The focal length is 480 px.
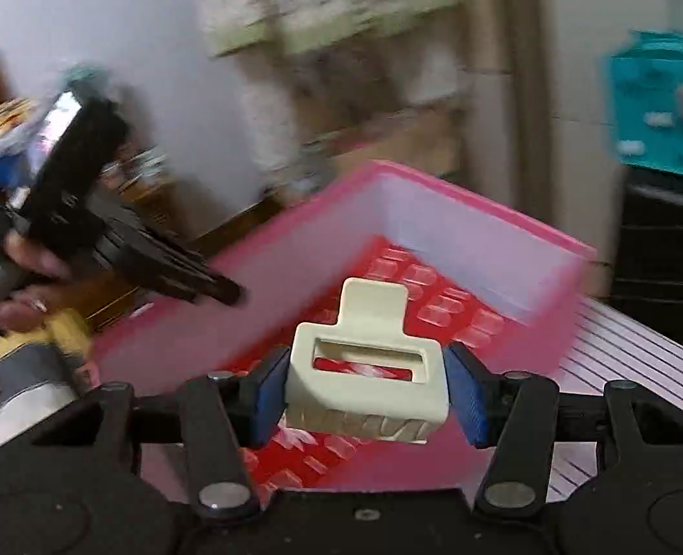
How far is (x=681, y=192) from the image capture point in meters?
0.635

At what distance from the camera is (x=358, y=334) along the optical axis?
0.143 m

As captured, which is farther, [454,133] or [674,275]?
[454,133]

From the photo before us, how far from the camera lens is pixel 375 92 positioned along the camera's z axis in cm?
141.5

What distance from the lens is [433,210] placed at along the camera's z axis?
1.233ft

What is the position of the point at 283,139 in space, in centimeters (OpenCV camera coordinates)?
(-13.2, -31.0, 105.0)

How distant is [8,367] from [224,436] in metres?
1.056

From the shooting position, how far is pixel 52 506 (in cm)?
5.0

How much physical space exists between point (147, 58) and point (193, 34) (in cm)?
16.7

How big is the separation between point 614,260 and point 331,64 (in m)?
1.099

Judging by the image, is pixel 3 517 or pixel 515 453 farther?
pixel 515 453

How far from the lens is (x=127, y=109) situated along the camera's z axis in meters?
1.323

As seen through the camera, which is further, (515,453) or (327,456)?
(327,456)

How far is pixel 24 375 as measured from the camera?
2.697 ft

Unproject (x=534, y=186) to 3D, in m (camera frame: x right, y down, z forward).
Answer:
(0.557, -0.260, 1.301)

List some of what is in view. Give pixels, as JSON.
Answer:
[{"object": "cream hair clip", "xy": [370, 369]}, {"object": "striped tabletop", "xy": [665, 382]}]

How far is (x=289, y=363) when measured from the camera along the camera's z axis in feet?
0.434

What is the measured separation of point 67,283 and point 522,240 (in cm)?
29.1
